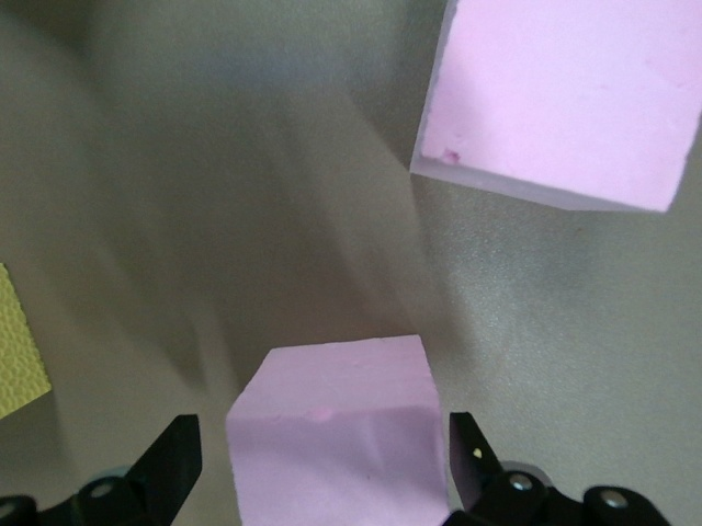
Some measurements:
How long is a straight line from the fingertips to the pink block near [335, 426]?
approx. 5.3 centimetres
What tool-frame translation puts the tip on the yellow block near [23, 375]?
left: 12.6 centimetres, then up: 1.2 centimetres, then forward: 1.4 centimetres
